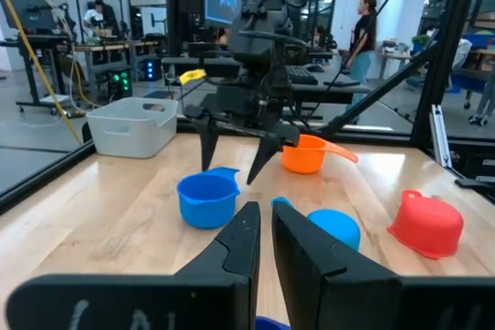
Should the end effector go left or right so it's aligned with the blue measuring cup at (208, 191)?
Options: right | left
left
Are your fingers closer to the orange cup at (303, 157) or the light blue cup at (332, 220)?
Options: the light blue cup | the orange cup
the light blue cup
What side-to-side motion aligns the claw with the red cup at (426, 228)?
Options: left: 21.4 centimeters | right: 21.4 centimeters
right: 21.4 centimeters
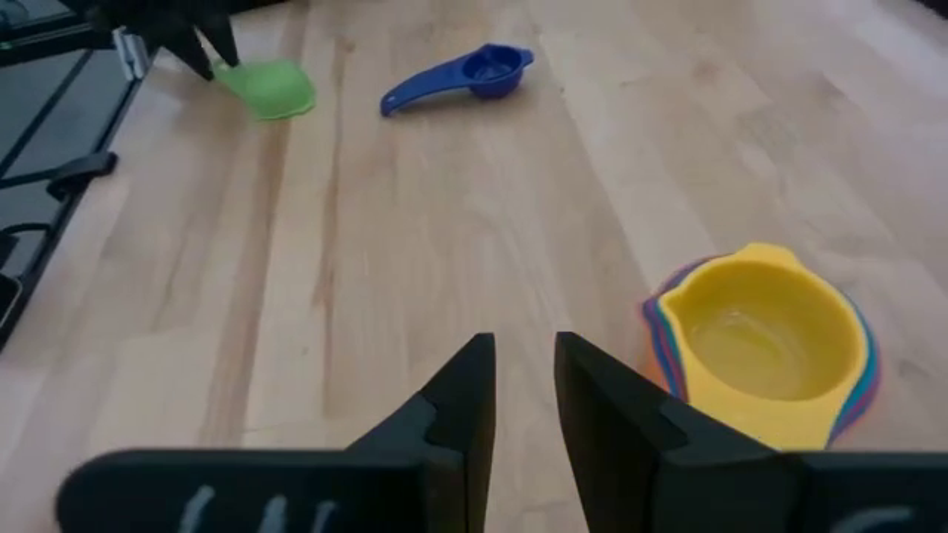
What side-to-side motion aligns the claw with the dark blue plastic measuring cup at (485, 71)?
Left: 0.4 centimeters
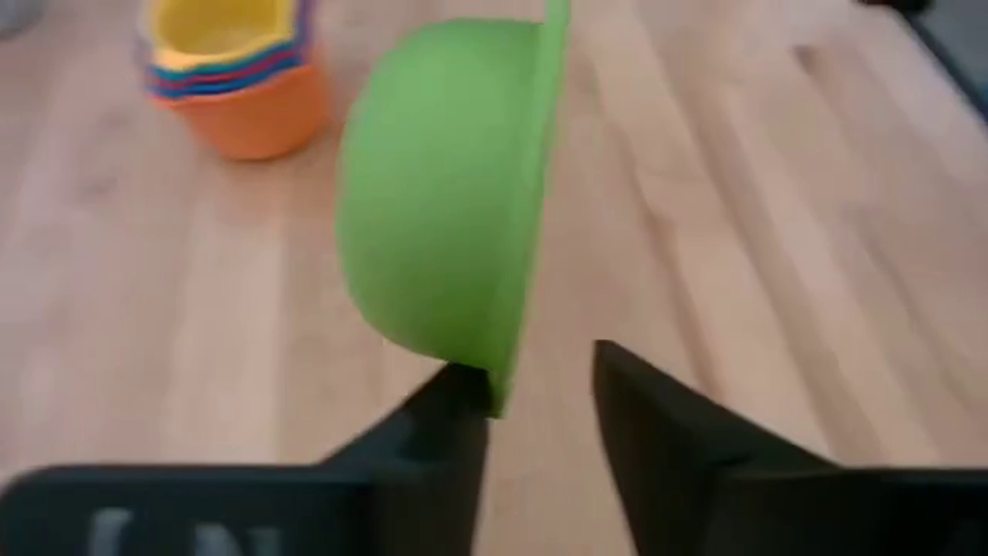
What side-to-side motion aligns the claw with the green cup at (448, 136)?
Left: 1.8 centimeters
